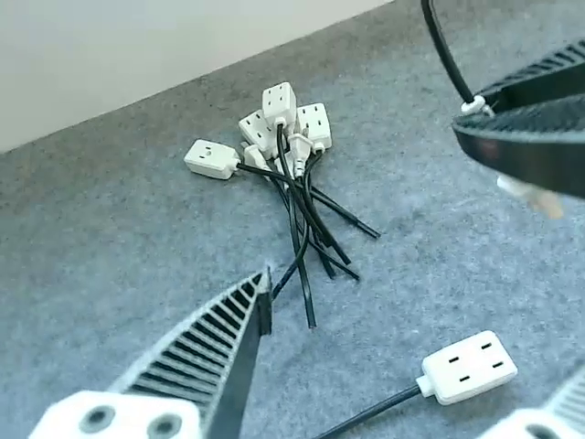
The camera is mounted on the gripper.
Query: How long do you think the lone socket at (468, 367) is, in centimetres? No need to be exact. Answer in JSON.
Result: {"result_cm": 6}
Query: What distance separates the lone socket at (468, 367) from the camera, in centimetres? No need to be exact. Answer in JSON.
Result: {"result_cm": 25}
